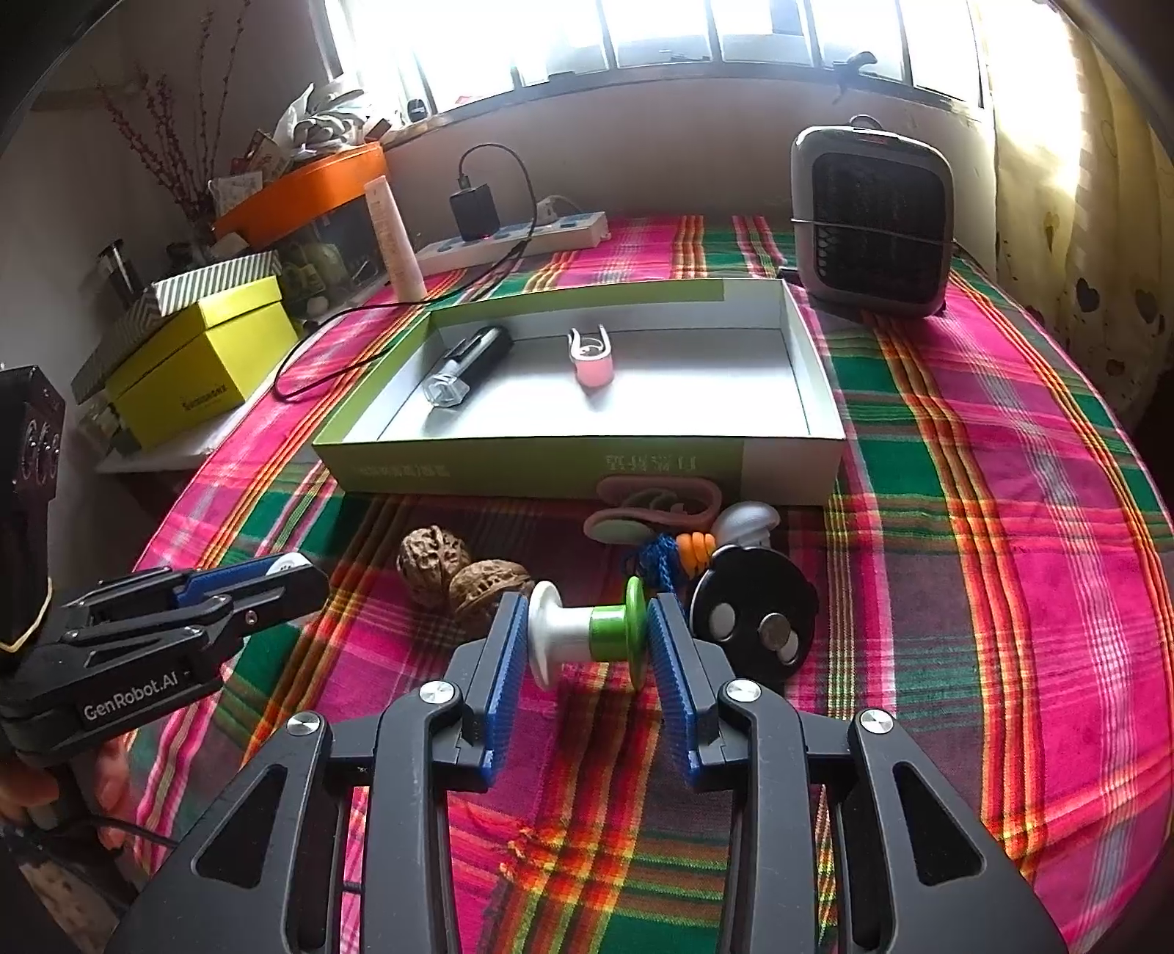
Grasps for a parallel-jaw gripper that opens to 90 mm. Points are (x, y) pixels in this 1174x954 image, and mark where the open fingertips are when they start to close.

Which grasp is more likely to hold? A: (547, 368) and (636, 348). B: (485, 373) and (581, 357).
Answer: A

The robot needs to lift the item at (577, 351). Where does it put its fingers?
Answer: [[556, 371], [630, 357]]

